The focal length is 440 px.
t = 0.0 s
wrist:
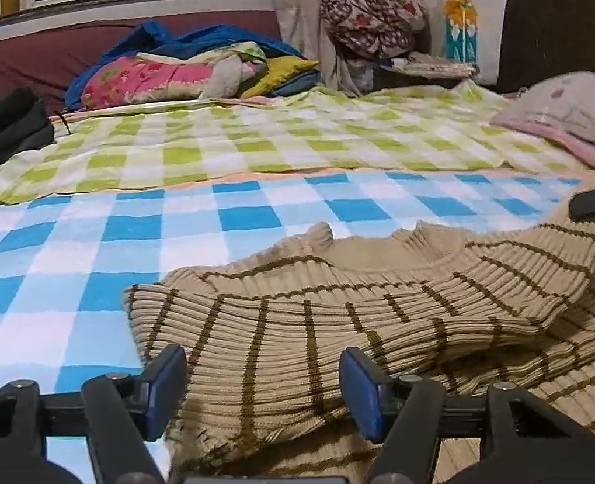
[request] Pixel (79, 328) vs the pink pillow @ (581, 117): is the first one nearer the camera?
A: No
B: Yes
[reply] B
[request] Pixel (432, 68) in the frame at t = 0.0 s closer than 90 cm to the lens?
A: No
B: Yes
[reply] A
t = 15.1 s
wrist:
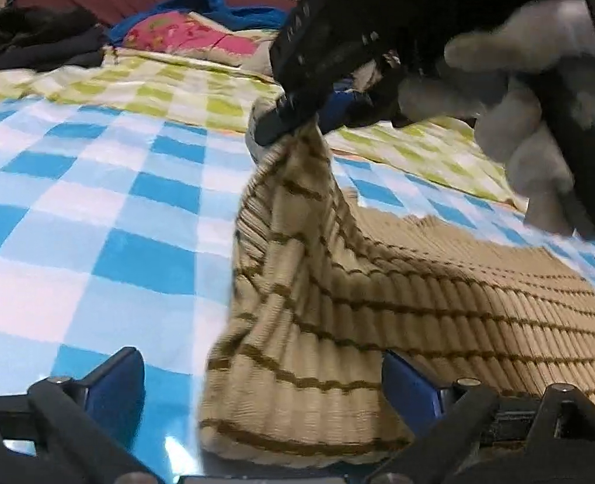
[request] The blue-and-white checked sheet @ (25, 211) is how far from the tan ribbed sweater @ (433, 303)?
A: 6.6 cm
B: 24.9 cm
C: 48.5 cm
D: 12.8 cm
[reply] B
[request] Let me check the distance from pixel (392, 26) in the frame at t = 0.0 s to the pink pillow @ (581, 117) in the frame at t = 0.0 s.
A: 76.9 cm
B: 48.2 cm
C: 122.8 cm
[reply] C
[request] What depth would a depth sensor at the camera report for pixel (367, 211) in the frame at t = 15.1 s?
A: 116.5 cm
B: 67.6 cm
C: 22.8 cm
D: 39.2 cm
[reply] D
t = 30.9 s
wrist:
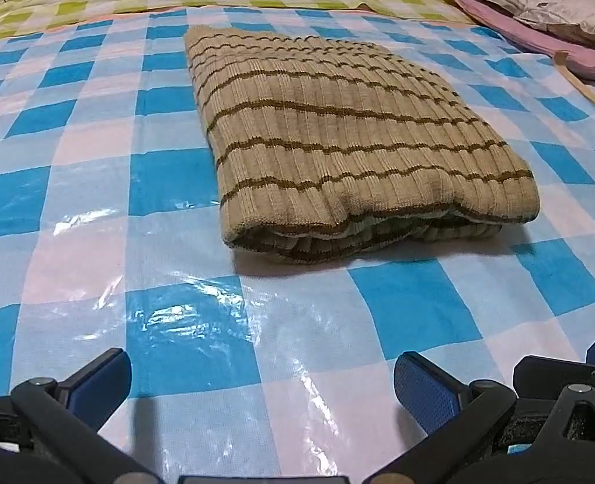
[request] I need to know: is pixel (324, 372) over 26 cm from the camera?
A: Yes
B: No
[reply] B
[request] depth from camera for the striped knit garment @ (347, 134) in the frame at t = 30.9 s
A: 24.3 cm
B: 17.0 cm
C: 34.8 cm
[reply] A
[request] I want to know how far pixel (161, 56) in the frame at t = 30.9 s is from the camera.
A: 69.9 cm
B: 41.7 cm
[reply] B
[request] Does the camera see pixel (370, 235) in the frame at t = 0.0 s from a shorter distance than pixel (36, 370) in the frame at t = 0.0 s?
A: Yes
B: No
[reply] B
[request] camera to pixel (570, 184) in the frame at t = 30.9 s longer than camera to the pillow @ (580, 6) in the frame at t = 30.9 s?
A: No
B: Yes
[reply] A
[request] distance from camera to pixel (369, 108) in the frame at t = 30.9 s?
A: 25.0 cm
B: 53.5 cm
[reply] A
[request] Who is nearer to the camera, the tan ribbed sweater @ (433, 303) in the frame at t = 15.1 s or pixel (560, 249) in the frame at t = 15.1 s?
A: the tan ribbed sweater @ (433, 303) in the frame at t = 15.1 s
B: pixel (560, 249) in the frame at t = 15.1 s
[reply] A
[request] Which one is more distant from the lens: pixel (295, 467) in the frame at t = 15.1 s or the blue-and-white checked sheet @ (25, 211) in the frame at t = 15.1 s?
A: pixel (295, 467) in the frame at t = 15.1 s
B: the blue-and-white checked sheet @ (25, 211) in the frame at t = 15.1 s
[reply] B
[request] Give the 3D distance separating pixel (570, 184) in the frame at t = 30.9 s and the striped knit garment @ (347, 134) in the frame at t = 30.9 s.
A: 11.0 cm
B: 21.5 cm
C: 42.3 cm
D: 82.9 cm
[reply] B
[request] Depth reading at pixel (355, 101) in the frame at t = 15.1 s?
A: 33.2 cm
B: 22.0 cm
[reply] B
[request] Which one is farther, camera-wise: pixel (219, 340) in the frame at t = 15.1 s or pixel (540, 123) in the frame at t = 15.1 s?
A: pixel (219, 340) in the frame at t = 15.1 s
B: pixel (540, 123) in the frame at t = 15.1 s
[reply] A
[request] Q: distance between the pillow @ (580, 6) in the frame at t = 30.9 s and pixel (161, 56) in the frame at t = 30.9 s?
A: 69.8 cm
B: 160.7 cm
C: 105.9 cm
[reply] A
